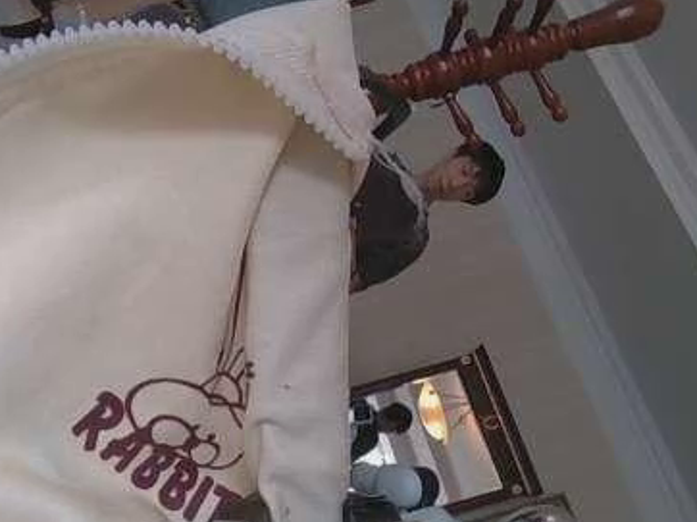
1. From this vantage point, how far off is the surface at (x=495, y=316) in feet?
approximately 12.8ft
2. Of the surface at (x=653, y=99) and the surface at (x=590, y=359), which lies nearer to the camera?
the surface at (x=653, y=99)
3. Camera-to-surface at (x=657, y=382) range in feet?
approximately 11.4ft
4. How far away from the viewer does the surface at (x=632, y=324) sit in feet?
approximately 11.8ft
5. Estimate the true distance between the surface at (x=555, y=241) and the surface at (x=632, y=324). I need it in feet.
approximately 2.2ft
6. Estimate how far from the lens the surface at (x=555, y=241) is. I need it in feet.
approximately 13.5ft
